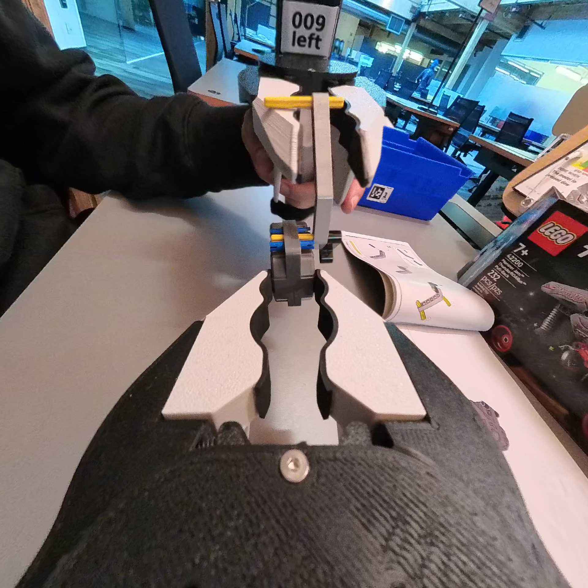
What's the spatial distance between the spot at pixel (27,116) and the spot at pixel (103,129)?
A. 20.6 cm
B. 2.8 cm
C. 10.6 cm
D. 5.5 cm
D. 5.5 cm
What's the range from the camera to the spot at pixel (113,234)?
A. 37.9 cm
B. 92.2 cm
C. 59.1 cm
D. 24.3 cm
D. 24.3 cm
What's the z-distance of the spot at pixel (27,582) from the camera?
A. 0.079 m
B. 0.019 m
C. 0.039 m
C. 0.039 m
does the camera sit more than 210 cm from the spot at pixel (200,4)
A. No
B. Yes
B. Yes
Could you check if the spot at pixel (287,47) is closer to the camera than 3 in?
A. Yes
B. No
B. No
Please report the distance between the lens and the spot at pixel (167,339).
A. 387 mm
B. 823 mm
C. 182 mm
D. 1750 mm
C. 182 mm
